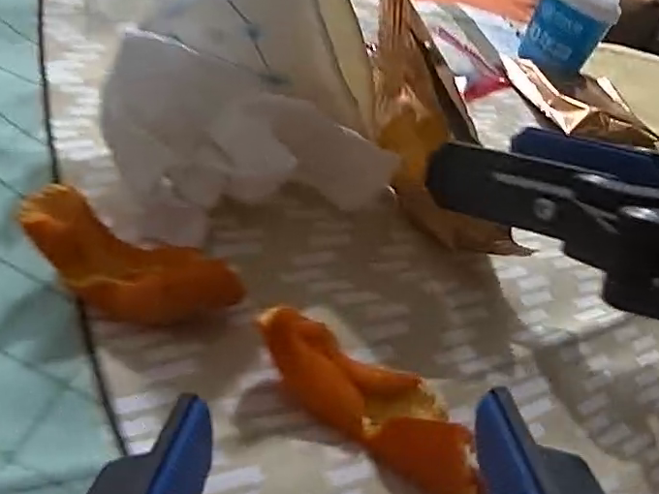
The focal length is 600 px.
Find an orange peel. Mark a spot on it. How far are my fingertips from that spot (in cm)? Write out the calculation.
Where the fingertips would meet: at (349, 408), depth ~ 13.1 cm
Orange peel: at (367, 398), depth ~ 15.4 cm
Ahead = object depth - fingertip depth = 15.4 - 13.1 = 2.3 cm
Right of the fingertips ~ 0.5 cm
Down from the fingertips ~ 0.3 cm
Straight-line distance = sqrt(ahead**2 + right**2 + down**2) = sqrt(2.3**2 + 0.5**2 + 0.3**2) = 2.4 cm
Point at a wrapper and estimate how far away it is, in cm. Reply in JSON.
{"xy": [425, 122], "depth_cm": 19.5}
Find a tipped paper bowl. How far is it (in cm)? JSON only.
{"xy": [319, 35], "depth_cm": 16.5}
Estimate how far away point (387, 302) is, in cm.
19.2
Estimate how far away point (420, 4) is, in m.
0.392
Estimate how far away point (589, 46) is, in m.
0.378
